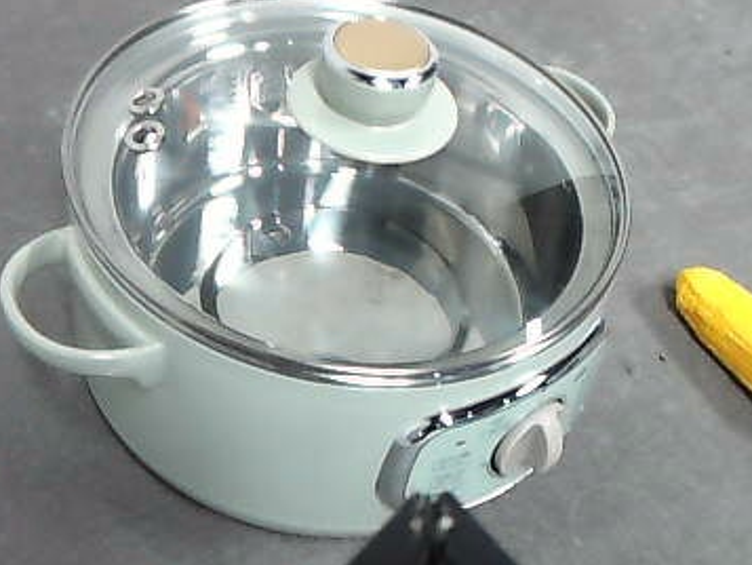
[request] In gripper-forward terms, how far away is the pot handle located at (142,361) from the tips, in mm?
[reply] 210 millimeters.
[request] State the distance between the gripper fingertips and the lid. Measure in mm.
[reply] 398 millimeters.
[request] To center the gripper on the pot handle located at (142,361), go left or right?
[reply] Left.
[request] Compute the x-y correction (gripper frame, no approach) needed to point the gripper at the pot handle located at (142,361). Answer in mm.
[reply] Left: 106 millimeters and down: 61 millimeters.
